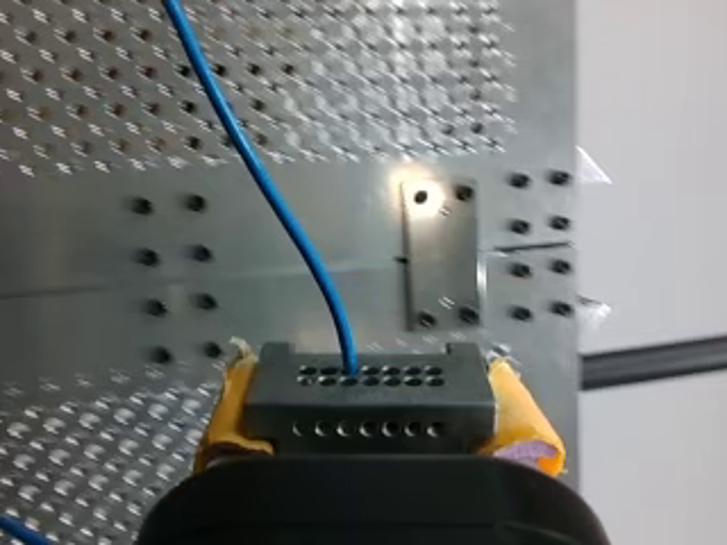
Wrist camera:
Q1. Along the viewing direction, how far away is point (x=71, y=475)? In cm, please. No need to be exact.
A1. around 41 centimetres

Q2. I want to know how far point (x=182, y=273) is from the camera. In cm, please. No need to be exact.
A2. around 41 centimetres

Q3. What distance is point (x=232, y=307) from the camera at? In cm, please. No need to be exact.
A3. around 42 centimetres

Q4. Which has the larger distance to the camera, point (x=260, y=153) or point (x=550, y=332)?
A4. point (x=550, y=332)

Q5. Tell me how far into the scene point (x=44, y=337) sits, measured from the camera. In cm, please. No need to be exact.
A5. around 40 centimetres

Q6. For this image, determine the depth of point (x=471, y=264). In cm, please. No need to be exact.
A6. around 45 centimetres

